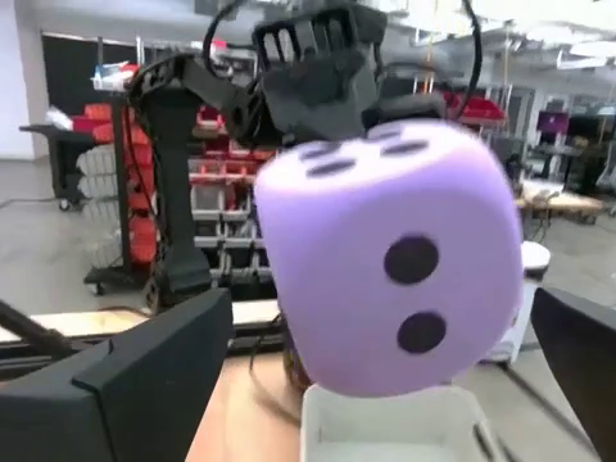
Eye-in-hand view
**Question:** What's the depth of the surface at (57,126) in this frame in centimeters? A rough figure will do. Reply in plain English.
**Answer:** The surface at (57,126) lies at roughly 375 centimeters from the camera.

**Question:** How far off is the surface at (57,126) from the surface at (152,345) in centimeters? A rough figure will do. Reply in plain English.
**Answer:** A straight line from the surface at (152,345) to the surface at (57,126) would be 435 centimeters long.

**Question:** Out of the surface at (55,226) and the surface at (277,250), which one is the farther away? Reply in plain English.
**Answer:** Out of the surface at (55,226) and the surface at (277,250), the one further from the camera is the surface at (55,226).

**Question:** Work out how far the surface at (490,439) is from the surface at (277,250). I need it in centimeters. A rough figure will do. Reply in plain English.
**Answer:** The Euclidean distance from the surface at (490,439) to the surface at (277,250) measures 42 centimeters.

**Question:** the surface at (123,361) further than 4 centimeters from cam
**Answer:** Yes.

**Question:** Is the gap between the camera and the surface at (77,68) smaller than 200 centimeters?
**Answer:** No.

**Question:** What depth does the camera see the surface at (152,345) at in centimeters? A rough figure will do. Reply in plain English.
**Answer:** The camera is separated from the surface at (152,345) by 7 centimeters.

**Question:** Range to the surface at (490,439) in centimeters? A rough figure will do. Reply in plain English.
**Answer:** Along the camera's viewing axis, the surface at (490,439) is 42 centimeters out.

